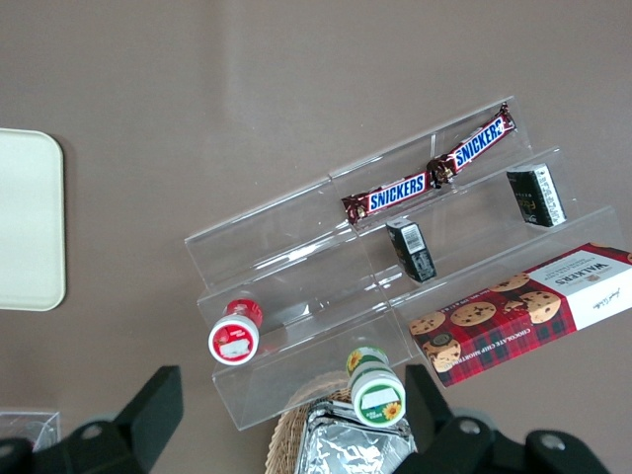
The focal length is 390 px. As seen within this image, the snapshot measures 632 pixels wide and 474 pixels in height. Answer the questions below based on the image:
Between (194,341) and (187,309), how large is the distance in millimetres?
51

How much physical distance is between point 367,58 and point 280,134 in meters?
0.164

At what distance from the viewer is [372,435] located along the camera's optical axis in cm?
54.4

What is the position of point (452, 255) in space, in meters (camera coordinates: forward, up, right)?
(0.603, -0.033, 0.201)

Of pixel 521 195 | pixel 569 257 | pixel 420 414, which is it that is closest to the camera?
pixel 420 414

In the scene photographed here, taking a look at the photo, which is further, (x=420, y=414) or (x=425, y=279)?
(x=425, y=279)

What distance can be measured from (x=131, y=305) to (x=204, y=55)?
378 mm

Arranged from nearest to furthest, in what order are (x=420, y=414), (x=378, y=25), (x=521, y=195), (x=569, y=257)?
(x=420, y=414)
(x=569, y=257)
(x=521, y=195)
(x=378, y=25)

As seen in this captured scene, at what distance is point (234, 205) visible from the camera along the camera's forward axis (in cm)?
57.4

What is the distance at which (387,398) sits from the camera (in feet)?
1.117

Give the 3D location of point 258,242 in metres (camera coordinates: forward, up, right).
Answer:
(0.582, -0.012, -0.095)

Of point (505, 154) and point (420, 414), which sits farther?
point (505, 154)

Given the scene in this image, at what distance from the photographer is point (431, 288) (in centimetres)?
45.8

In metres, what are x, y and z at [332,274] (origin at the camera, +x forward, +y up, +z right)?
(0.598, -0.061, 0.016)

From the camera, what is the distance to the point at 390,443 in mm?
544

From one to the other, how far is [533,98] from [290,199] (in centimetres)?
38.8

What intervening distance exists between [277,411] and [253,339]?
0.125 m

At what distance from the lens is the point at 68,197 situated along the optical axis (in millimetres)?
562

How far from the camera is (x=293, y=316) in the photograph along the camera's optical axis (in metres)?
0.602

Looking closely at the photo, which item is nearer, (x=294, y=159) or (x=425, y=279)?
(x=425, y=279)

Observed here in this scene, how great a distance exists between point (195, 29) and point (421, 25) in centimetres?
31.6

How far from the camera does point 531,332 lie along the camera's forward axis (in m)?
0.377

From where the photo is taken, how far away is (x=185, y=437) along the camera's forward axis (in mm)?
621
